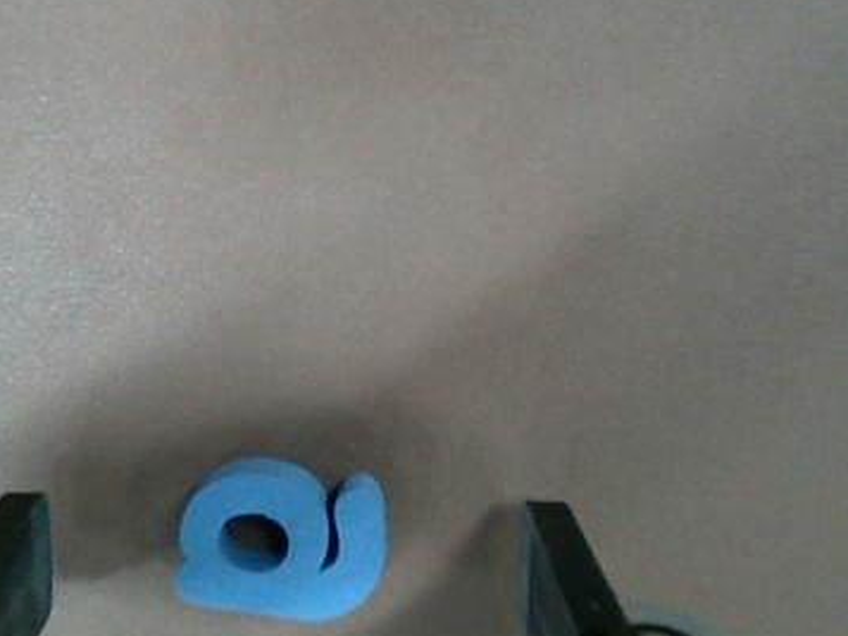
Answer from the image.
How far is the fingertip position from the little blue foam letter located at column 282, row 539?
0.012 m
